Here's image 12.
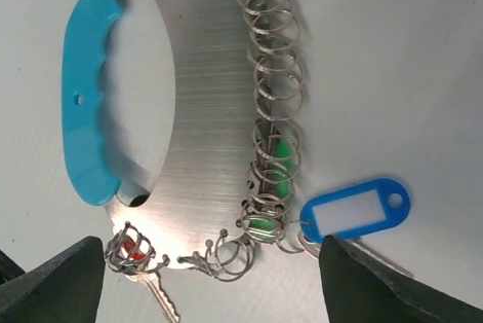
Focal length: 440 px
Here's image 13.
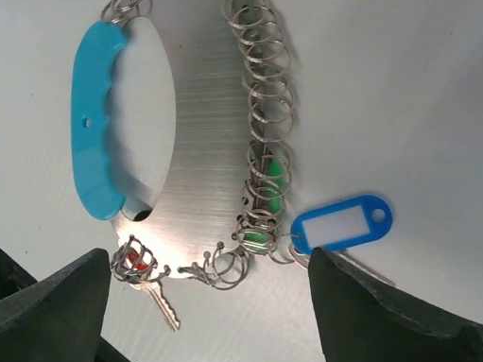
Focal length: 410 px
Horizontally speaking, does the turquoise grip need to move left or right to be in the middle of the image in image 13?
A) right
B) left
A
